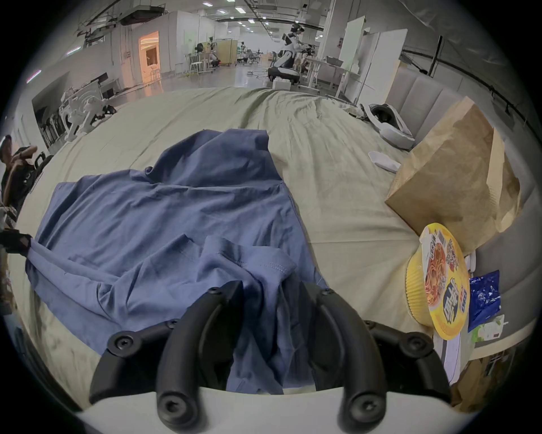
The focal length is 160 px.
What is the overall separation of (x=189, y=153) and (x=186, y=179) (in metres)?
0.05

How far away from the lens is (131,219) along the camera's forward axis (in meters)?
0.17

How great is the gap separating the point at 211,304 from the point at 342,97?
13.286ft

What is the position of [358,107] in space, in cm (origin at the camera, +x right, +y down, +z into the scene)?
(41.8, -52.1, 57.2)

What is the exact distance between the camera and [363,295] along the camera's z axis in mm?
162

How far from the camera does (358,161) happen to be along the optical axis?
0.31 m

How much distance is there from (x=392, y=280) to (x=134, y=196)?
1.335 feet

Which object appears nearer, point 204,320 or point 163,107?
point 204,320

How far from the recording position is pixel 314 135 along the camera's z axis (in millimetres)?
347

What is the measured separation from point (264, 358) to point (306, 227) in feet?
0.52

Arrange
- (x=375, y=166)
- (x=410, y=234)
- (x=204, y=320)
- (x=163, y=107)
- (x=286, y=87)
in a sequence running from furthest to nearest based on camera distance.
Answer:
1. (x=286, y=87)
2. (x=163, y=107)
3. (x=375, y=166)
4. (x=410, y=234)
5. (x=204, y=320)

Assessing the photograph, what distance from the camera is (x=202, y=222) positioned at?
18.8 cm

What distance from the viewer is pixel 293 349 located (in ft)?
0.38

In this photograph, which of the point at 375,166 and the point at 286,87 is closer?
the point at 375,166

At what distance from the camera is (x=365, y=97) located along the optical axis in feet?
6.31

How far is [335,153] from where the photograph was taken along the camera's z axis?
0.31 metres

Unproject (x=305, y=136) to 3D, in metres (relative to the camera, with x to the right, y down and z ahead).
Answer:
(0.078, -0.184, 0.334)

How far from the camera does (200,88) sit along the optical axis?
0.55 meters

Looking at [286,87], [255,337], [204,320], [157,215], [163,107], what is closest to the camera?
[204,320]

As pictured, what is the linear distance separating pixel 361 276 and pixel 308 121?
1.352ft

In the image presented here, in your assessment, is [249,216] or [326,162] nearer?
[249,216]

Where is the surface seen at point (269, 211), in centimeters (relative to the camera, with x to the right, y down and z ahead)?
(-0.2, -0.7, 21.0)

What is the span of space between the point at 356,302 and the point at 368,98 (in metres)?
3.07
